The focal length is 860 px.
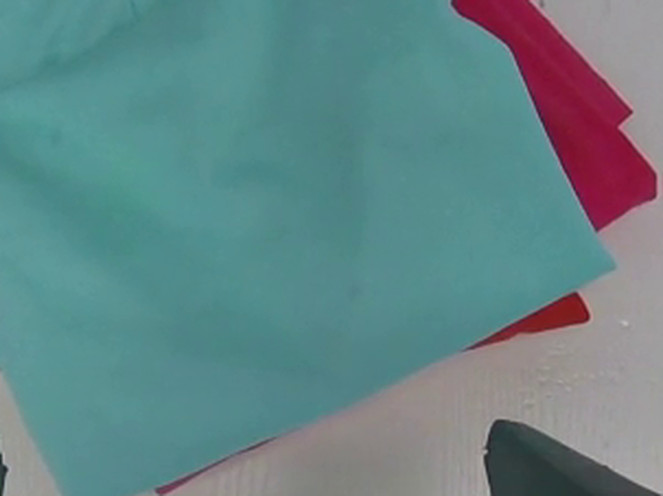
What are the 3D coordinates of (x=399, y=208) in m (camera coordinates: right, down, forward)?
(0.023, -0.013, 0.302)

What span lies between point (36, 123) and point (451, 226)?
162mm

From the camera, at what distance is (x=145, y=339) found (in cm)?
29.9

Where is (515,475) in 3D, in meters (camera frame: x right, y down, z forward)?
(0.029, 0.036, 0.136)

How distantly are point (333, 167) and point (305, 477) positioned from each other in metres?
0.143

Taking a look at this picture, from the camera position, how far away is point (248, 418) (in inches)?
11.83

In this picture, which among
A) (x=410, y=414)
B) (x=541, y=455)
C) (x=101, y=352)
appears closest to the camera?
(x=541, y=455)

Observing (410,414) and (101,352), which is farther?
(410,414)

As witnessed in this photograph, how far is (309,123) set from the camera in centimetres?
31.5

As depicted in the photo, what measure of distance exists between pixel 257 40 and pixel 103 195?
0.082 meters

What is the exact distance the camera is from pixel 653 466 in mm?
365

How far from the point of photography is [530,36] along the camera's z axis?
1.268 feet

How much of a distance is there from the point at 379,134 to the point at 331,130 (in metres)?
0.018

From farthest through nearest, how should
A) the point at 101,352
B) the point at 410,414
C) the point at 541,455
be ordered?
the point at 410,414 > the point at 101,352 > the point at 541,455

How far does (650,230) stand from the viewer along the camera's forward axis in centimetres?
39.1

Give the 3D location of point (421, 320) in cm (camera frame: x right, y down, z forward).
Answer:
(3.1, 2.6, 30.2)

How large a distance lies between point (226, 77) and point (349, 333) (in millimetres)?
108

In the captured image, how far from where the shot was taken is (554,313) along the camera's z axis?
1.068ft

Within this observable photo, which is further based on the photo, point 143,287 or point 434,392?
point 434,392

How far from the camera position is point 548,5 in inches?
16.54

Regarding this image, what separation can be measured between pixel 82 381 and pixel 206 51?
13.2 cm

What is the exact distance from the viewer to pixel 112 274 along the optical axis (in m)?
0.305

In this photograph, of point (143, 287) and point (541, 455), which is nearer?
point (541, 455)
